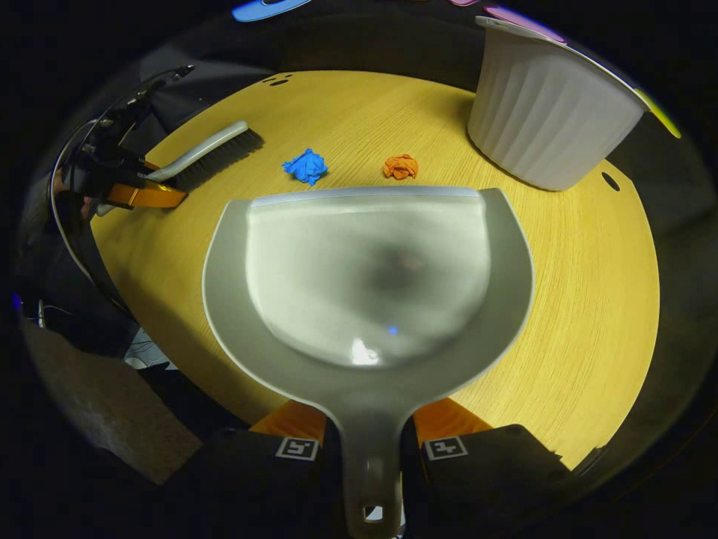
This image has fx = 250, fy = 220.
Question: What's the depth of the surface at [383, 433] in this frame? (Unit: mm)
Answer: 79 mm

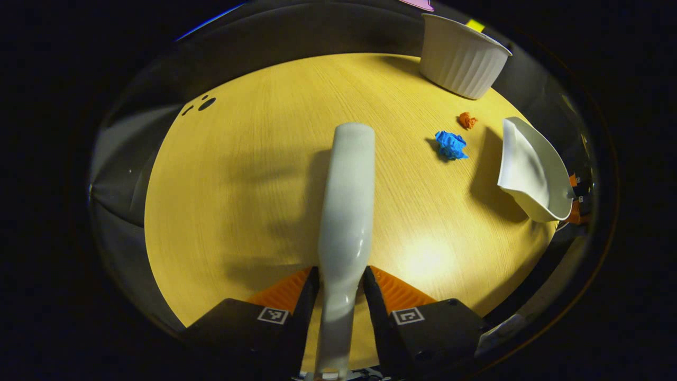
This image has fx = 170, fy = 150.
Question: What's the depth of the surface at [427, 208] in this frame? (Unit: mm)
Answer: 159 mm

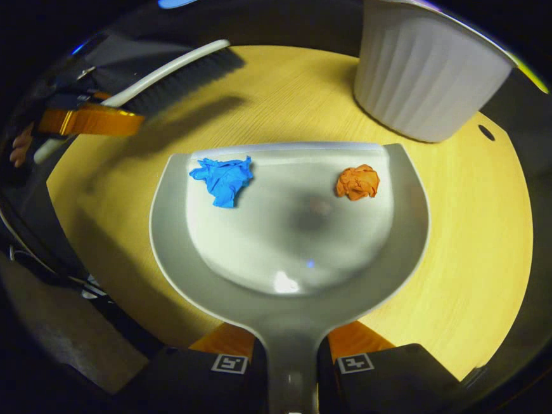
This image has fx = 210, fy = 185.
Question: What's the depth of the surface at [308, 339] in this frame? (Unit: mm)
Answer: 83 mm

